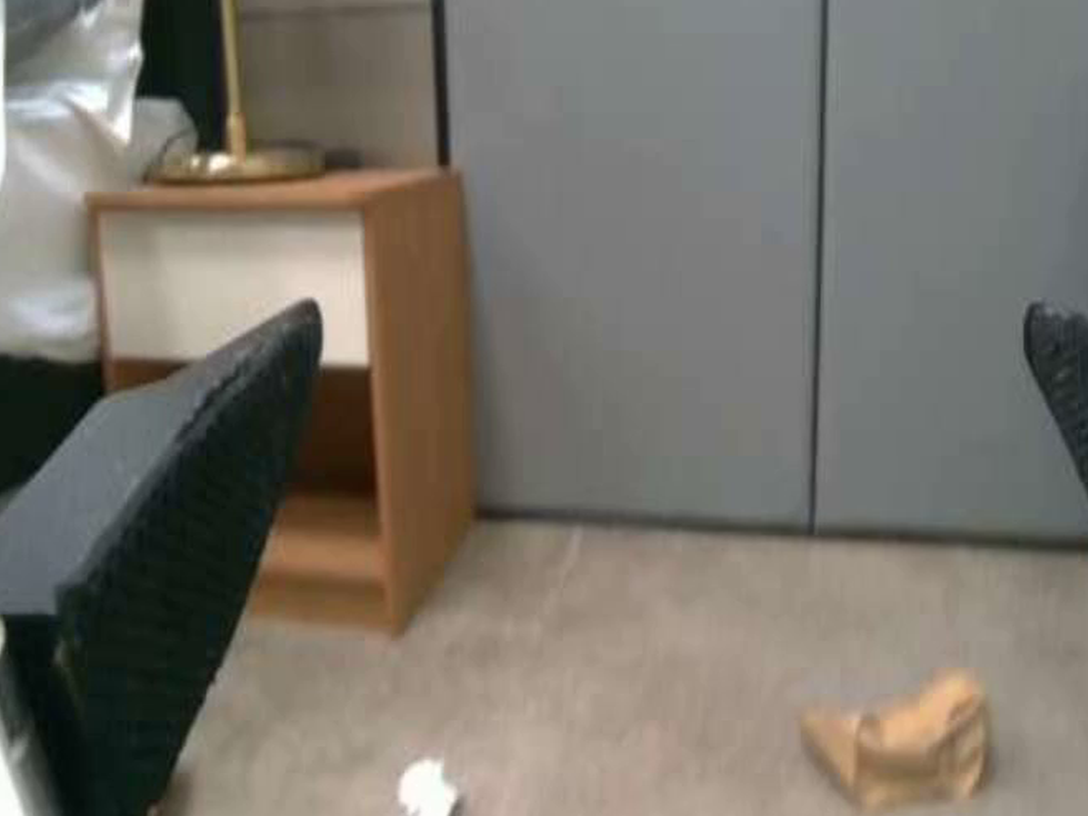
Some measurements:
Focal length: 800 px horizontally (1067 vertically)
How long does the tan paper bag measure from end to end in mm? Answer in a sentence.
I'd guess 171 millimetres.
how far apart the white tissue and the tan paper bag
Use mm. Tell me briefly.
Close to 459 millimetres.
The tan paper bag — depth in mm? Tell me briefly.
About 769 millimetres from the camera.
